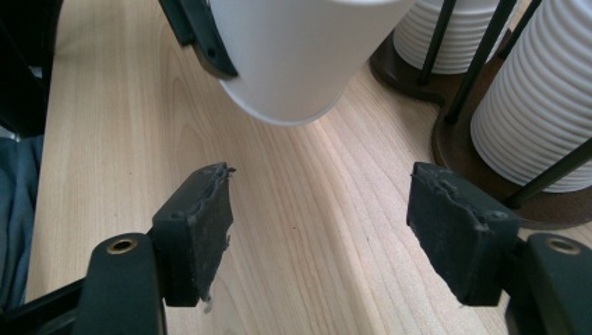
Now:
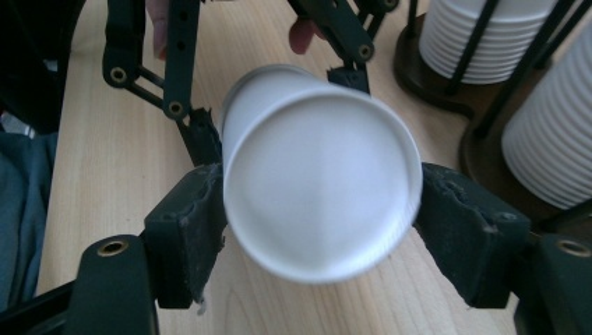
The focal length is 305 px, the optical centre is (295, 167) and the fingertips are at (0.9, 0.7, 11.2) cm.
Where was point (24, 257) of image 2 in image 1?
[13, 254]
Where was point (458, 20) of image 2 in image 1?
[424, 13]
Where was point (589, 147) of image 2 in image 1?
[540, 126]
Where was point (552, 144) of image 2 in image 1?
[510, 126]
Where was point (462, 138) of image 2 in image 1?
[434, 125]
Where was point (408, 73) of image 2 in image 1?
[383, 66]
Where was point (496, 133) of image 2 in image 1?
[465, 119]
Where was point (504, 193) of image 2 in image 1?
[471, 172]
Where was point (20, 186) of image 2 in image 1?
[7, 187]
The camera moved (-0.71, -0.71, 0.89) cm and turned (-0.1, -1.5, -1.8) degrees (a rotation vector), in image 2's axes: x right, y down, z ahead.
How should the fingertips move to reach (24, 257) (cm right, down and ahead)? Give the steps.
Match in image 1: (13, 254)
Lens distortion: small
Corrected for the turn = (13, 254) rotated by (0.1, 1.5, 1.8) degrees = (25, 243)
Parallax in y = 243 - 257 = -14 px
Pixels from centre = 243 - 167 = 76 px
Depth = (focal length * move down - pixels from centre * move ahead) / parallax = (305 * (-0.71) - 76 * 0.89) / (-14) = (-216.55 - 67.64) / (-14) = -284.19 / (-14) = 20.3 cm
Right of the camera ≈ -18.2 cm
Down from the camera ≈ 6.1 cm
Offset = (right, down, depth) - fingertips = (-18.2, 6.1, 20.3) - (0.9, 0.7, 11.2) = (-19.1, 5.4, 9.1) cm
Between the fingers? no
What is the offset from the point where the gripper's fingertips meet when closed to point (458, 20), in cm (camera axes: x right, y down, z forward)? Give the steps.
Match in image 1: (424, 13)
Lens distortion: small
Corrected for the turn = (424, 13) rotated by (0.1, 1.5, 1.8) degrees = (439, 15)
Parallax in x = 439 - 458 = -19 px
Pixels from centre = 439 - 295 = 144 px
Depth = (focal length * move right - pixels from centre * move ahead) / parallax = (305 * (-0.71) - 144 * 0.89) / (-19) = (-216.55 - 128.16) / (-19) = -344.71 / (-19) = 18.1 cm
Right of the camera ≈ 9.8 cm
Down from the camera ≈ -8.9 cm
Offset = (right, down, depth) - fingertips = (9.8, -8.9, 18.1) - (0.9, 0.7, 11.2) = (8.9, -9.6, 6.9) cm
Between the fingers? no
